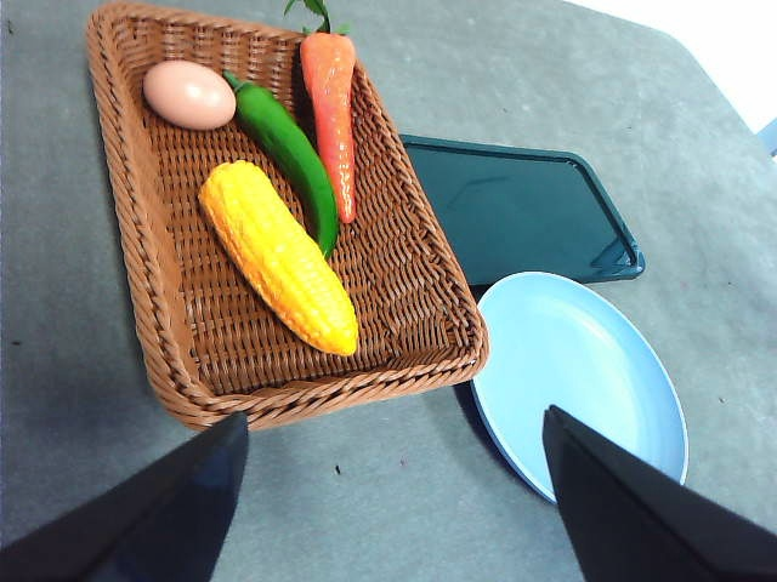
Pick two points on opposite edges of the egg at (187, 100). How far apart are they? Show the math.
Actual size ≈ 4.5 cm
Edge pixels: (181, 128), (197, 63)
Apparent size = sqrt((197 - 181)^2 + (128 - 63)^2) = 67 px
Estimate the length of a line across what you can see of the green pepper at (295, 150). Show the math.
Actual size ≈ 3.0 cm
Edge pixels: (276, 164), (310, 141)
Apparent size = sqrt((310 - 276)^2 + (164 - 141)^2) = 41 px
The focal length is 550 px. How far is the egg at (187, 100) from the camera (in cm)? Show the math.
Depth = focal length * actual size / apparent size = 550 * 4.5 / 67 = 36.9 cm
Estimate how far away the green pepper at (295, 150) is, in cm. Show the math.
Depth = focal length * actual size / apparent size = 550 * 3.0 / 41 = 40.2 cm
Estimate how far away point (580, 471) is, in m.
0.100
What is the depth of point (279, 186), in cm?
40.6
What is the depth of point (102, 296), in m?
0.319
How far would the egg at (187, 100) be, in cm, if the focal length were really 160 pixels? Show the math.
Depth = focal length * actual size / apparent size = 160 * 4.5 / 67 = 10.7 cm
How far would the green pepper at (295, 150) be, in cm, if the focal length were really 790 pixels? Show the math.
Depth = focal length * actual size / apparent size = 790 * 3.0 / 41 = 57.8 cm
